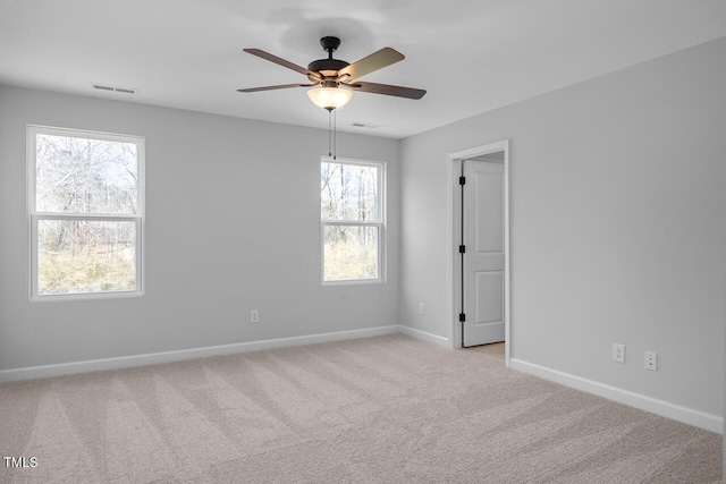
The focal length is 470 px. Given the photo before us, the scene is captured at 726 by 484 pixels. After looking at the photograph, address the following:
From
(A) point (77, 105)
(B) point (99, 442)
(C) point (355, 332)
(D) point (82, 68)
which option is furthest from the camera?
(C) point (355, 332)

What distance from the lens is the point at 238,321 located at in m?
4.85

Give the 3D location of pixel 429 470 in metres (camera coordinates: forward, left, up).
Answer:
(2.41, -0.34, -1.18)

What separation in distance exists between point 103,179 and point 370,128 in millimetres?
2722

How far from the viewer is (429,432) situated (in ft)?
9.46

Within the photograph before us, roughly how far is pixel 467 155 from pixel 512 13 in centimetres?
232

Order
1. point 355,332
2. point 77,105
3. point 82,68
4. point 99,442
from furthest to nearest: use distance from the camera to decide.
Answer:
1. point 355,332
2. point 77,105
3. point 82,68
4. point 99,442

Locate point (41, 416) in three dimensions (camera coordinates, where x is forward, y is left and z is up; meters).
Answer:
(3.12, 2.14, -1.16)

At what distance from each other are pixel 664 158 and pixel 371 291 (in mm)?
3356

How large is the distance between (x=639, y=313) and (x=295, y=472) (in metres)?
2.55

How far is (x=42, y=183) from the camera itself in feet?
13.1

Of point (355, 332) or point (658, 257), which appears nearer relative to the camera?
point (658, 257)

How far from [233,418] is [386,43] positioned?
8.65ft

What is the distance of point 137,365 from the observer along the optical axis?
4312 mm

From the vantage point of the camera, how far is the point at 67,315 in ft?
13.3

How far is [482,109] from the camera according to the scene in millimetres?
4465

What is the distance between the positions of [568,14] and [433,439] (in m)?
2.53

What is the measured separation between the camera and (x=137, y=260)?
4.37 meters

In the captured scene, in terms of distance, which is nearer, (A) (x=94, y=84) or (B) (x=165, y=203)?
(A) (x=94, y=84)

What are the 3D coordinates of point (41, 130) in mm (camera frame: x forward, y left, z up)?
(3986, 2735, 946)

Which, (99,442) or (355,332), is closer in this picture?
(99,442)

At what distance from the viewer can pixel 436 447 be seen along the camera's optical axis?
2.68m

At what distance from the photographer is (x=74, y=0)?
96.0 inches
